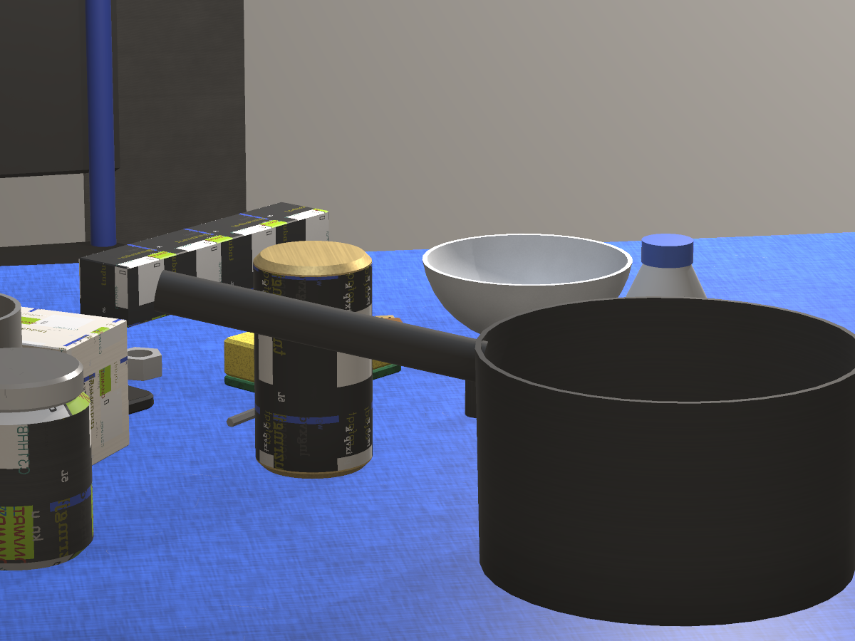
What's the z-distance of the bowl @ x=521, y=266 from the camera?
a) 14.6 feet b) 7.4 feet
b
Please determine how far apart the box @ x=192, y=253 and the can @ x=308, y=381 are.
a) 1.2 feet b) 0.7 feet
a
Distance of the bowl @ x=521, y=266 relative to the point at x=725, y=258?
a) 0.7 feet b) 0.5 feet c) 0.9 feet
a
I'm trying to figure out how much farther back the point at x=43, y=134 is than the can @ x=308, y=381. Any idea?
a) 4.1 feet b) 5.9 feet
b
